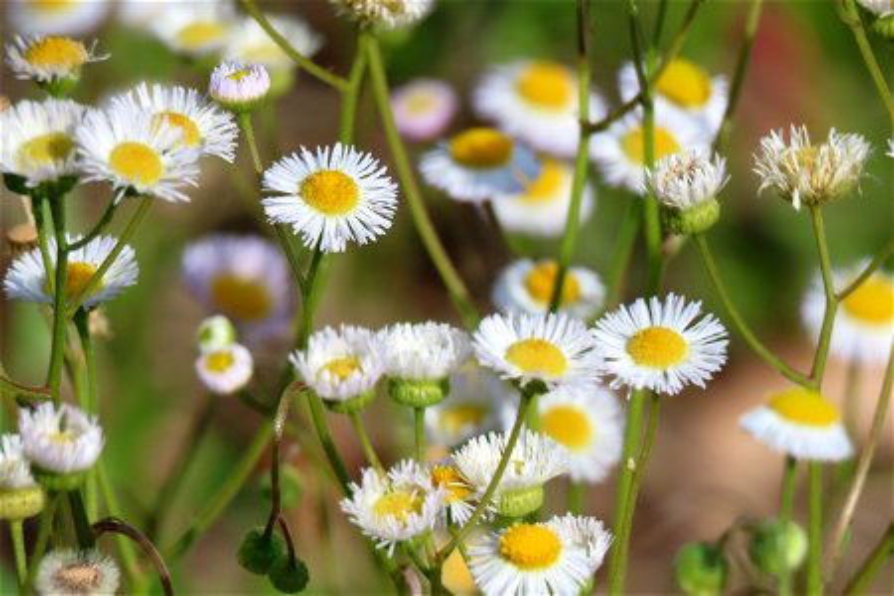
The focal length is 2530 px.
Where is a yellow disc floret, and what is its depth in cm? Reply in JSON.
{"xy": [803, 408], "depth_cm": 34.5}
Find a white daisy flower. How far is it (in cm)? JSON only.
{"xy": [330, 197], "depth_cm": 28.5}
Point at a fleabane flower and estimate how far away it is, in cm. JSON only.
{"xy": [660, 344], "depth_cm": 28.4}
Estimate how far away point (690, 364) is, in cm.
28.4
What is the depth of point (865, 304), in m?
0.403
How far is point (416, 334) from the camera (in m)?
0.279
